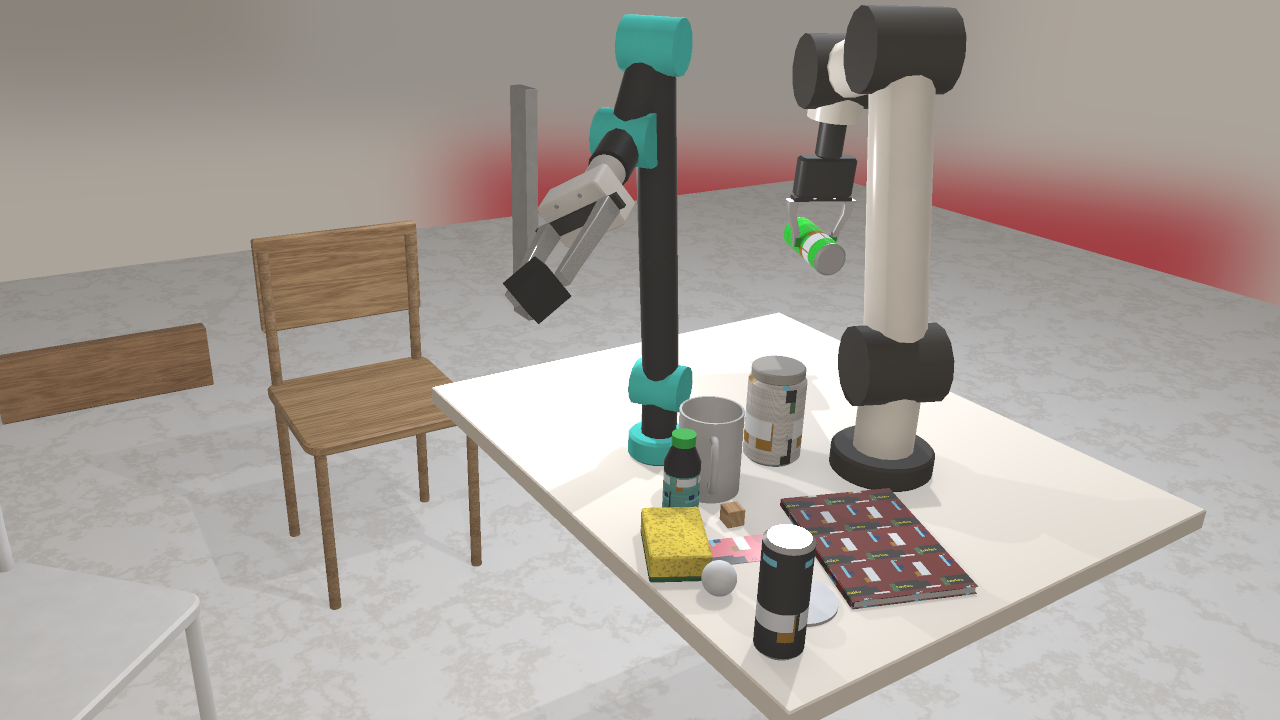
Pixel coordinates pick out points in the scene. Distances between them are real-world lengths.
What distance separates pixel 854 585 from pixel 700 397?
1.085 ft

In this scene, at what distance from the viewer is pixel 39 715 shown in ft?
5.001

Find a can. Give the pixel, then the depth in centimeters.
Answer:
[784, 591], 99.6 centimeters

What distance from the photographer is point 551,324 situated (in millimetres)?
4400

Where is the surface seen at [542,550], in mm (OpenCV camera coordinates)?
(-269, 525, 2790)

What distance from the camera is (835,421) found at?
61.11 inches

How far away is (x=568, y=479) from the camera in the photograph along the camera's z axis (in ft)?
4.467

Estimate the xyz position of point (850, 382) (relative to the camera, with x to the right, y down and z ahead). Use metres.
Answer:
(0.283, 0.030, 1.359)

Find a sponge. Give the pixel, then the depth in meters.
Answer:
(674, 544), 1.163 meters

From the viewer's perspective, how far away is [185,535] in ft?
9.196

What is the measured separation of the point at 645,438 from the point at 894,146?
507 millimetres

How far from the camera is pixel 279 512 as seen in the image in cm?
292.7

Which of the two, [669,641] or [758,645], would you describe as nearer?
[758,645]

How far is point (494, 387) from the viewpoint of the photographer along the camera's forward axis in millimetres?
1628

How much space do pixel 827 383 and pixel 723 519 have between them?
0.492 meters

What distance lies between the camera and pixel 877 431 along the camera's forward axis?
4.453ft

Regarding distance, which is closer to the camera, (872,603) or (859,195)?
(872,603)

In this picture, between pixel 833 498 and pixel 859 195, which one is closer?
pixel 833 498

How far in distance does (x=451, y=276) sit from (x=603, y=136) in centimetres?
388.8
